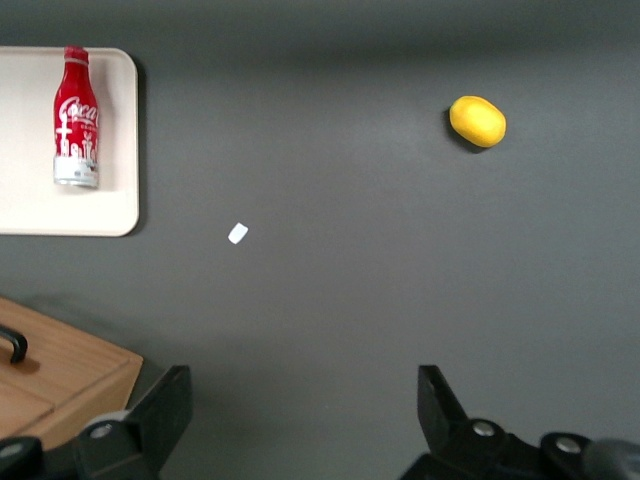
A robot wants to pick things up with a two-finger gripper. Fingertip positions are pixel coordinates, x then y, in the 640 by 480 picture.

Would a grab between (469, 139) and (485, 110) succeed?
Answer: No

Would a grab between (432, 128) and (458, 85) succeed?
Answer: No

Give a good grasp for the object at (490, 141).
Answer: [[461, 147], [487, 99]]

